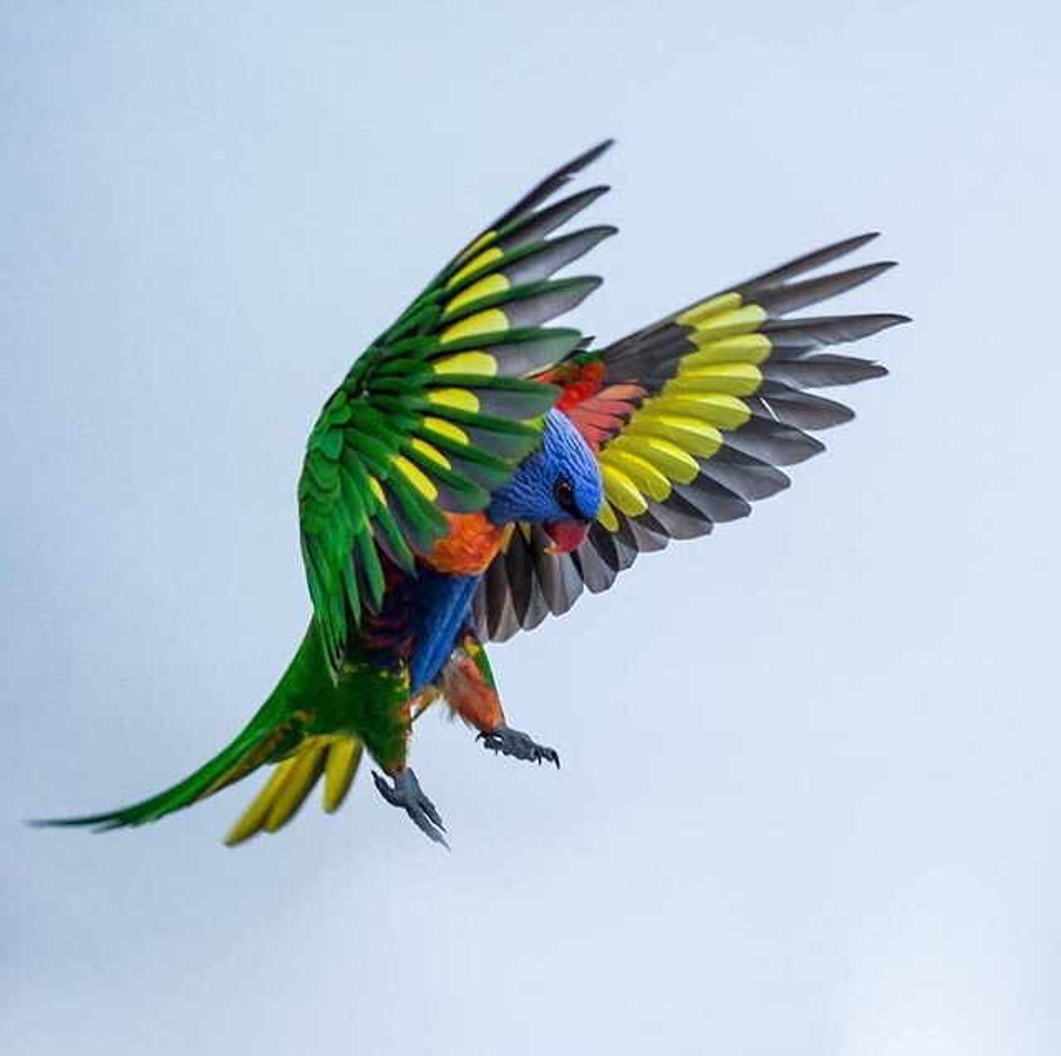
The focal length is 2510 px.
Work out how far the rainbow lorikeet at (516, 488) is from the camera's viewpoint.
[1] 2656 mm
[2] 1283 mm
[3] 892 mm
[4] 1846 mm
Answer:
[3]
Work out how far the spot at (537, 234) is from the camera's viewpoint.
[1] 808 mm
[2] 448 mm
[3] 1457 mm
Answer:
[1]
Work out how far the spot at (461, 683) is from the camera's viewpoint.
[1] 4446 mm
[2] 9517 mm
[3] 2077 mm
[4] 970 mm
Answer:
[4]
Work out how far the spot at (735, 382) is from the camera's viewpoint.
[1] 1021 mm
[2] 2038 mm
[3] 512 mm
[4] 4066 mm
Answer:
[1]
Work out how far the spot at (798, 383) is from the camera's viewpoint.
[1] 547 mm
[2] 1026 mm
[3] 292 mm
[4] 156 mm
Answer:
[2]
